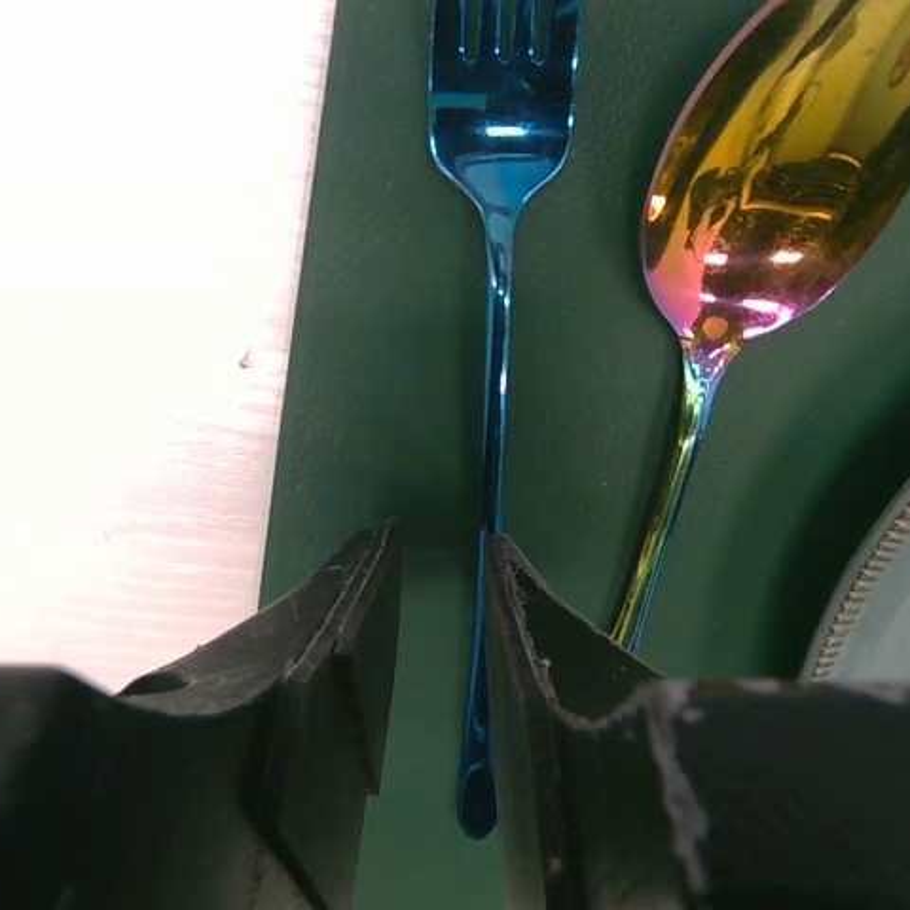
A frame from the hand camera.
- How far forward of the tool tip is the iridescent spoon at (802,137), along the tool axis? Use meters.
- 0.018 m forward.
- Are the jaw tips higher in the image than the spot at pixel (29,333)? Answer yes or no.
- No.
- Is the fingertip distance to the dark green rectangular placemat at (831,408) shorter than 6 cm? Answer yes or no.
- No.
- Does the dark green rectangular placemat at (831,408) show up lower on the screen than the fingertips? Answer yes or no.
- No.
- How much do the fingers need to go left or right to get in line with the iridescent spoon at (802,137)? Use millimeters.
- It comes to 51 mm to the right.
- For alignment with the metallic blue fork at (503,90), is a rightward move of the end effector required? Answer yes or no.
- Yes.
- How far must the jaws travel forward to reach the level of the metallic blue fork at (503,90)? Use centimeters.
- 3.9 cm in the pointing direction.
